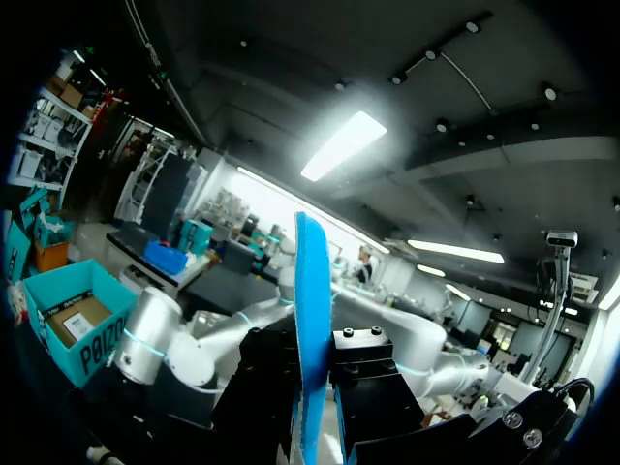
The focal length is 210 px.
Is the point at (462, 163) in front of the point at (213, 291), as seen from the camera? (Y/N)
N
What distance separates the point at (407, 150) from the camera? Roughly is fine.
2.5m
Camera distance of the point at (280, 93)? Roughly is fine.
2.6m
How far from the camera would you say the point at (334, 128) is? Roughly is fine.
2.9m
